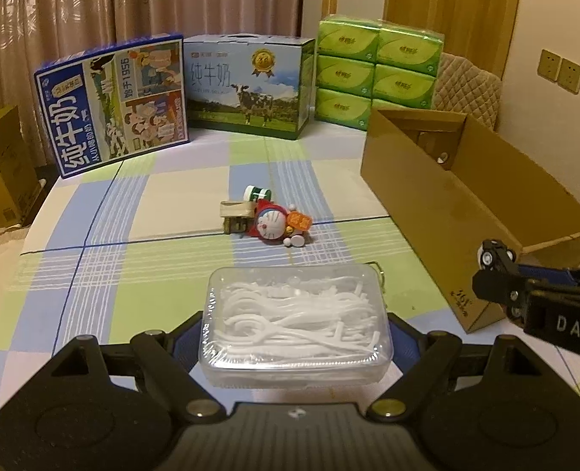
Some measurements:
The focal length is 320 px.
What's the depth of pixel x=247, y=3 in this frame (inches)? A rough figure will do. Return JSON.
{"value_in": 46}
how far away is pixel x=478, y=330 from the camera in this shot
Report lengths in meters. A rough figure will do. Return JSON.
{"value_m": 0.31}
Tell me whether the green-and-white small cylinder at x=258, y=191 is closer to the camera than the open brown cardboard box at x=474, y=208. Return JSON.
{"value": false}
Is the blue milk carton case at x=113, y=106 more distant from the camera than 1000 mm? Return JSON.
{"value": false}
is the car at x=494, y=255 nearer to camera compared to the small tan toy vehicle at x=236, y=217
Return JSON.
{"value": true}
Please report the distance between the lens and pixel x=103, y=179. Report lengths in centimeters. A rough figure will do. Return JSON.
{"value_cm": 51}
